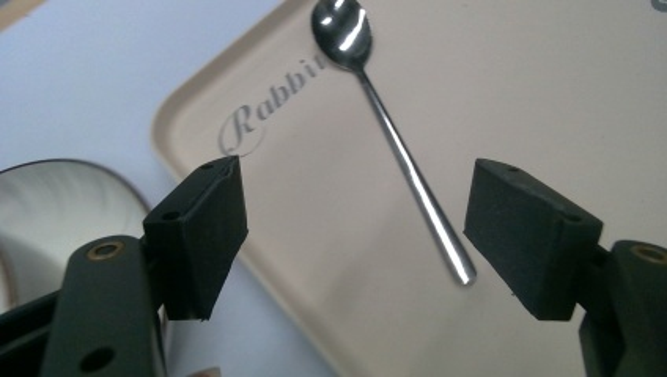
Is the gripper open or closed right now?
The gripper is open.
Depth of the surface at <626, 230> from the viewer?
~14.4 centimeters
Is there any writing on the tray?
Yes, there is grey lettering on the tray.
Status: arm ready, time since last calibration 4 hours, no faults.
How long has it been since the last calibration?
It has been 4 hours since the last calibration.
the depth at the surface at <213, 157>?
~20.0 centimeters
For this image, determine the depth of the spoon at <394, 150>.
~18.0 centimeters
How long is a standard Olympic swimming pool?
A standard Olympic swimming pool is 50 metres long.
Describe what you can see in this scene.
A shiny metal spoon with a long handle lies on a beige tray with rounded corners and grey lettering. A round white dish with a dark rim is partly visible on the left. Two black gripper fingers reach in from the left and right sides.
